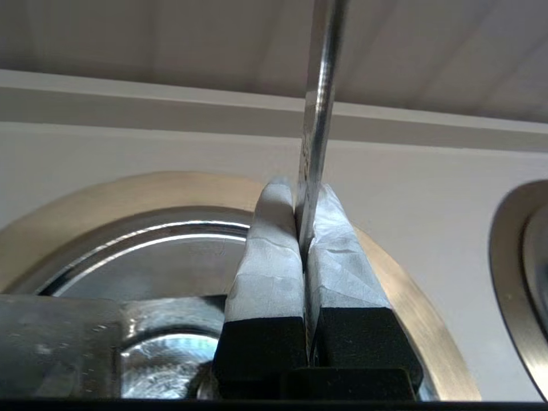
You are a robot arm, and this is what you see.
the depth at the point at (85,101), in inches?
~10.1in.
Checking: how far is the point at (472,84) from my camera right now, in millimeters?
~361mm.
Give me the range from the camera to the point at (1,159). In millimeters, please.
~238mm.
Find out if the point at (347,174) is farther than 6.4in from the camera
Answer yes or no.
Yes.
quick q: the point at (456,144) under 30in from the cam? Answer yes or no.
Yes.
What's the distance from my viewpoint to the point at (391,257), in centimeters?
~29.4cm.
